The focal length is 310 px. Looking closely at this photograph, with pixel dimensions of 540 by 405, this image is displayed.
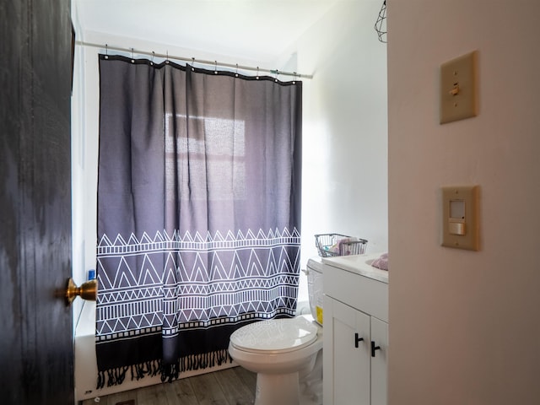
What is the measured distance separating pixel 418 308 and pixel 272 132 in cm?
177

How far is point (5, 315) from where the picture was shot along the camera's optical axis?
354 mm

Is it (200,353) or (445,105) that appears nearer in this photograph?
(445,105)

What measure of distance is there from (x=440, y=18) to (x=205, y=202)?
65.7 inches

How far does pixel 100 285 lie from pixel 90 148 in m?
1.02

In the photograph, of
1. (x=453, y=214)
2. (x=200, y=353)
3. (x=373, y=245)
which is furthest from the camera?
(x=200, y=353)

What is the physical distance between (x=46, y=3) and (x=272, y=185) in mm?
1777

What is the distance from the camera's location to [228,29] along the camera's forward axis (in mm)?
2285

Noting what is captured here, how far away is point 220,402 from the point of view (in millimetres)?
1805

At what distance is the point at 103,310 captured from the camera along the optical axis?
1.83 metres

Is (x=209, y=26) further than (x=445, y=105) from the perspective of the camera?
Yes

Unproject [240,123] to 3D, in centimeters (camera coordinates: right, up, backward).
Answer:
(-21, 55, -215)

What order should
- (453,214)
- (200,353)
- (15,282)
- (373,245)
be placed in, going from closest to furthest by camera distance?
(15,282), (453,214), (373,245), (200,353)

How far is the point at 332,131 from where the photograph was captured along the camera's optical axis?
2078 millimetres

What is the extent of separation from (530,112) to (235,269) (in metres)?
1.91

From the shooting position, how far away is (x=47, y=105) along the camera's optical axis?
534mm

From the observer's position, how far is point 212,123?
6.81ft

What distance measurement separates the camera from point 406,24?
2.26 feet

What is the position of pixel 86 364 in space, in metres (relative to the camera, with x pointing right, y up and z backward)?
(-1.11, -0.98, -1.85)

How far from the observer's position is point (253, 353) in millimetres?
1476

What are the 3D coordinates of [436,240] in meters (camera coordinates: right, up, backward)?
(0.34, -0.08, -0.63)

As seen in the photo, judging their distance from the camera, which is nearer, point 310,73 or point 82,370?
point 82,370

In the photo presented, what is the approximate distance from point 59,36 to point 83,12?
1892 mm
